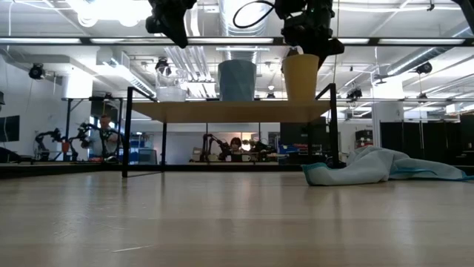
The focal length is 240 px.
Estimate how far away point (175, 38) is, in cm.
56.8
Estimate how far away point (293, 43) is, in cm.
61.3
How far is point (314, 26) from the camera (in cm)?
49.6
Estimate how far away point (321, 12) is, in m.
0.532
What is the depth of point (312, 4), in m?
0.543
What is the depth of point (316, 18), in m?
0.535
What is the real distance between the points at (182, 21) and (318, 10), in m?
0.305
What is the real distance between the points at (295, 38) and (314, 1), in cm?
8.7
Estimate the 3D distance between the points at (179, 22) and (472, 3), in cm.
54.6
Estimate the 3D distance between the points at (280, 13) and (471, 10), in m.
0.362
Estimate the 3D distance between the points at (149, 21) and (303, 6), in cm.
37.3
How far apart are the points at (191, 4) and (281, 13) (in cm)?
22.3
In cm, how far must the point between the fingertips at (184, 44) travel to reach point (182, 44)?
0.7
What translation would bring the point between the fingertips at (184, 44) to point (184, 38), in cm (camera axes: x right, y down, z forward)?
0.1, -1.0, -1.4
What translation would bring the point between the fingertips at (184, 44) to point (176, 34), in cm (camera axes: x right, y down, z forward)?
-1.3, -1.4, -2.5
